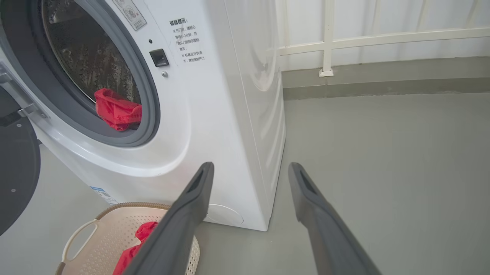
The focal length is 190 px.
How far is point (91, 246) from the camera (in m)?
0.454
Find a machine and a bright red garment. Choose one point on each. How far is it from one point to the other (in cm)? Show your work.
Machine: pixel (181, 54), depth: about 22.2 cm
Bright red garment: pixel (120, 112), depth: about 42.9 cm
Difference across the image: about 21.4 cm
Depth difference = 42.9 - 22.2 = 20.7 cm
Distance = sqrt(difference across the image^2 + depth difference^2) = sqrt(21.4^2 + 20.7^2) = 29.8 cm
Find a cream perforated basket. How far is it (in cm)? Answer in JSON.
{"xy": [118, 222], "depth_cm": 51.2}
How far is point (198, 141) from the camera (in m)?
0.313
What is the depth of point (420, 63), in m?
0.863
